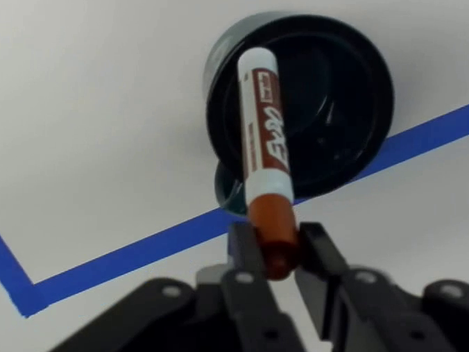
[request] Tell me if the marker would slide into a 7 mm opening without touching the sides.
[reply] no
